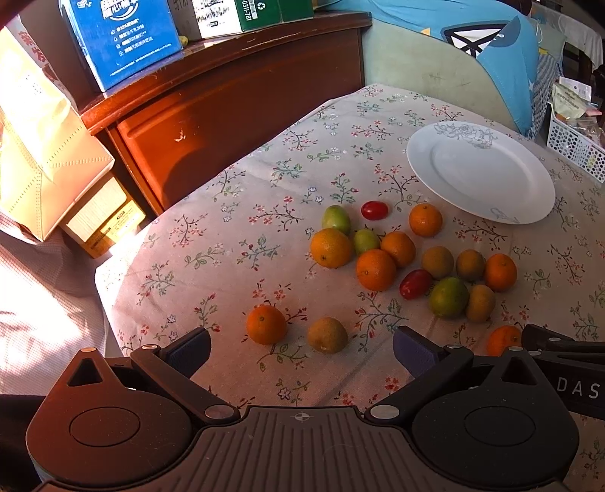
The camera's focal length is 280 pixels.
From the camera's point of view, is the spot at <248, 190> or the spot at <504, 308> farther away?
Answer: The spot at <248, 190>
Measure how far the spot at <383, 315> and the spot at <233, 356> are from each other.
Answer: Approximately 0.122 m
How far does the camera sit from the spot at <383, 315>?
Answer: Approximately 0.211 m
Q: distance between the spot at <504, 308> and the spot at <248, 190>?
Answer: Approximately 0.303 m
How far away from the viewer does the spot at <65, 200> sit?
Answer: Approximately 0.284 m
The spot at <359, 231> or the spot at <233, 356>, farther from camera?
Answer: The spot at <359, 231>
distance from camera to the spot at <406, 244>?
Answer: Approximately 0.223 m
